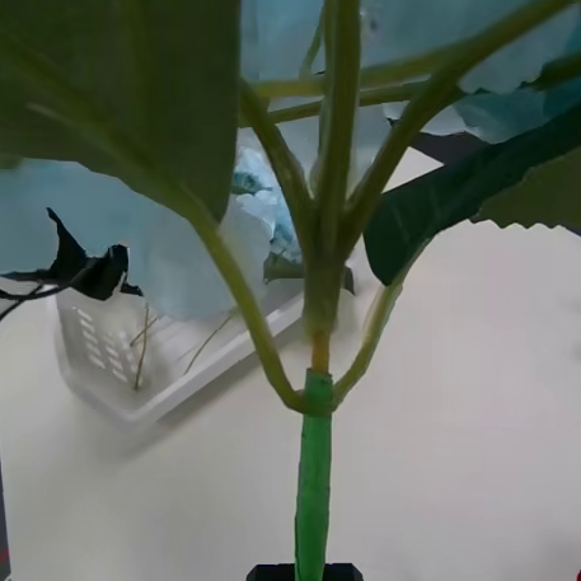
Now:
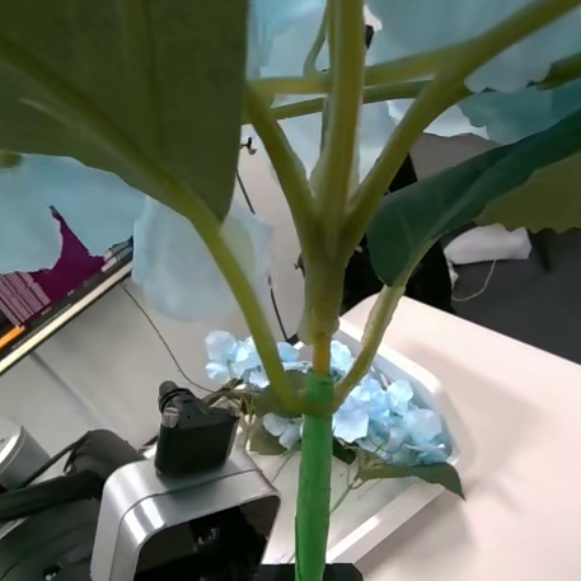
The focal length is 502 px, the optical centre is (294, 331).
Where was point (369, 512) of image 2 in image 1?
[276, 309]
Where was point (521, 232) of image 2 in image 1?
hidden
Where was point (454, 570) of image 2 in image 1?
[341, 353]
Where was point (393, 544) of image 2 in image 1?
[294, 334]
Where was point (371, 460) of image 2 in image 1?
[278, 262]
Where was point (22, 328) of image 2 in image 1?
out of view
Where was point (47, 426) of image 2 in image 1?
out of view
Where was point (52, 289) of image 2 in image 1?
out of view
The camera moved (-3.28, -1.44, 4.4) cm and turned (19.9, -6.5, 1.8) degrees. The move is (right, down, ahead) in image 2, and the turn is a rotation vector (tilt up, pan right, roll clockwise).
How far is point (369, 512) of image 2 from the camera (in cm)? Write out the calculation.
In image 1: (276, 309)
Lens distortion: small
Without the rotation = (276, 309) rotated by (-19.9, 6.5, -1.8) degrees = (336, 488)
Shift in x = 336 - 369 = -33 px
Pixels from centre = 336 - 294 = 42 px
Depth = (focal length · move right - pixels from centre · move ahead) / shift = (502 · (-3.28) - 42 · 4.4) / (-33) = (-1646.56 - 184.8) / (-33) = -1831.36 / (-33) = 55.5 cm
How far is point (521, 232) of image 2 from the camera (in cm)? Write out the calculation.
In image 1: hidden, so can't triangulate
Depth by eye ≈ 214.3 cm
